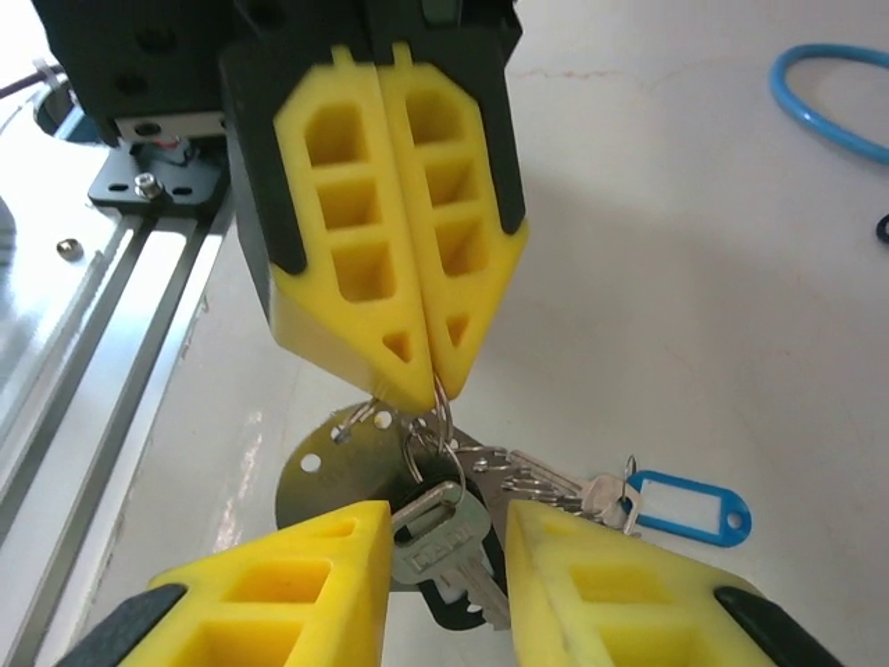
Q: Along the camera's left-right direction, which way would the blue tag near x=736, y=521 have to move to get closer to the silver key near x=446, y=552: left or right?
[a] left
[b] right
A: a
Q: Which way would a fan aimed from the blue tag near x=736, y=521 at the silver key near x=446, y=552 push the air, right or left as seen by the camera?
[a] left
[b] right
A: a
